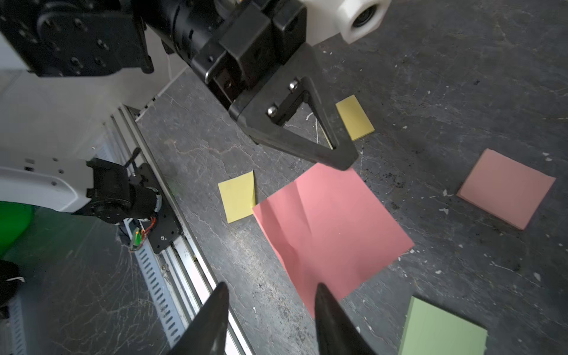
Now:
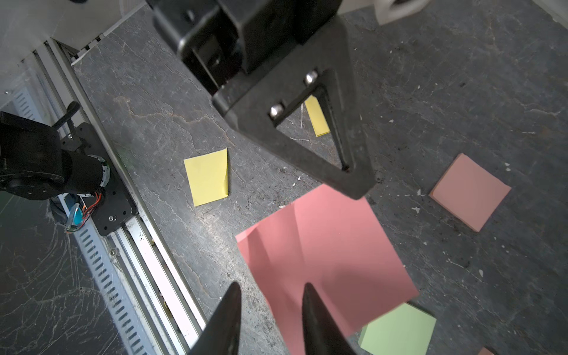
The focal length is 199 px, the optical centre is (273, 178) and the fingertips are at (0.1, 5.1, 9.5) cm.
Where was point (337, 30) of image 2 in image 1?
[306, 51]
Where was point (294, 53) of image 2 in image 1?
[279, 71]
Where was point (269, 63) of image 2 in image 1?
[263, 80]
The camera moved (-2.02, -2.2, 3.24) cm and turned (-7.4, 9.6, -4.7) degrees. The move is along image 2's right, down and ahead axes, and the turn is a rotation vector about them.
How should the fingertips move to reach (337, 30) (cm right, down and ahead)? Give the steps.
Same point in image 1: (306, 51)
Lens distortion: small
Without the rotation = (306, 51) rotated by (7.4, -9.6, 4.7) degrees = (286, 16)
Parallax in x = 286 - 337 = -51 px
Pixels from centre = 286 - 273 = 13 px
Depth = (focal length × move right - pixels from centre × move ahead) / parallax = (199 × (-2.02) - 13 × 3.24) / (-51) = (-401.98 - 42.12) / (-51) = -444.1 / (-51) = 8.7 cm
Right of the camera ≈ 2.8 cm
Down from the camera ≈ -6.0 cm
Offset = (right, down, depth) - fingertips = (2.8, -6.0, 8.7) - (0.1, 5.1, 9.5) = (2.7, -11.1, -0.8) cm
Between the fingers? no
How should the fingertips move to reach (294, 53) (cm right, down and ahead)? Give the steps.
Same point in image 1: (279, 71)
Lens distortion: small
Without the rotation = (279, 71) rotated by (7.4, -9.6, 4.7) degrees = (255, 34)
Parallax in x = 255 - 294 = -39 px
Pixels from centre = 255 - 273 = -18 px
Depth = (focal length × move right - pixels from centre × move ahead) / parallax = (199 × (-2.02) - (-18) × 3.24) / (-39) = (-401.98 - (-58.32)) / (-39) = -343.66 / (-39) = 8.8 cm
Right of the camera ≈ 0.9 cm
Down from the camera ≈ -5.1 cm
Offset = (right, down, depth) - fingertips = (0.9, -5.1, 8.8) - (0.1, 5.1, 9.5) = (0.8, -10.2, -0.7) cm
Between the fingers? no
